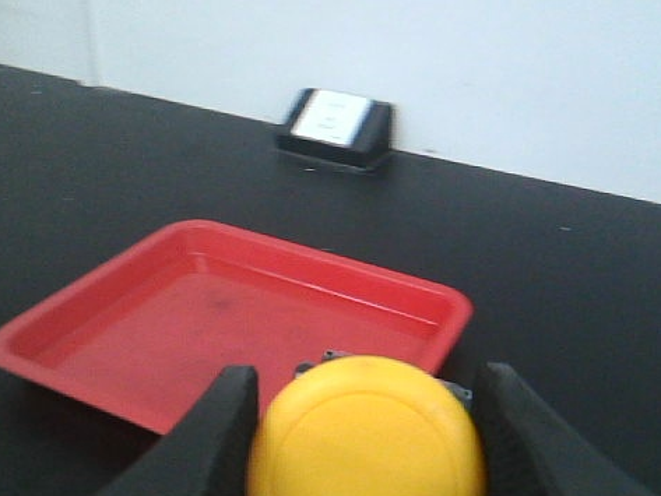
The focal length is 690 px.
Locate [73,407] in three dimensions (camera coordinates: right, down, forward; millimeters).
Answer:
(-198, 123, 549)

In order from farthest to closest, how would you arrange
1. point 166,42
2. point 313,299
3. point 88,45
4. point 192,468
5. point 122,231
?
point 88,45
point 166,42
point 122,231
point 313,299
point 192,468

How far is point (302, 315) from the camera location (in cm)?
65.2

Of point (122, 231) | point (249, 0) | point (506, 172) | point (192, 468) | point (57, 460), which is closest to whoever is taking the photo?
point (192, 468)

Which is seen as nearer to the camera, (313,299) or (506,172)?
(313,299)

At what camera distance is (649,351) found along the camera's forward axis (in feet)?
2.004

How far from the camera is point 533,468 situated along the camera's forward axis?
3.42 inches

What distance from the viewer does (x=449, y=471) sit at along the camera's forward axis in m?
0.083

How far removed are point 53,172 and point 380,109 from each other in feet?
1.467

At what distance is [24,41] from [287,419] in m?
1.387

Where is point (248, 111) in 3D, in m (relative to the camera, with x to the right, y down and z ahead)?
(-0.133, -0.222, 1.129)

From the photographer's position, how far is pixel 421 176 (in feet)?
3.071

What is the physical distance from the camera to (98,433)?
20.66 inches

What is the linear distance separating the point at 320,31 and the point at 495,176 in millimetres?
328

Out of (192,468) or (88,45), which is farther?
(88,45)

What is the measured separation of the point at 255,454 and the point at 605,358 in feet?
1.846

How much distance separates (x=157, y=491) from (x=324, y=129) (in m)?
0.920

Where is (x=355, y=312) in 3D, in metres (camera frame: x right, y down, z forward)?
(0.024, 0.061, 0.655)

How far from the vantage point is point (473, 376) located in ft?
1.897

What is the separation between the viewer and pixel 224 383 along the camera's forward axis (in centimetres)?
11.4

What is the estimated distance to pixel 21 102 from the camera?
3.863 feet

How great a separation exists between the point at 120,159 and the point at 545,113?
57.7cm

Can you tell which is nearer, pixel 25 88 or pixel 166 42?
pixel 166 42
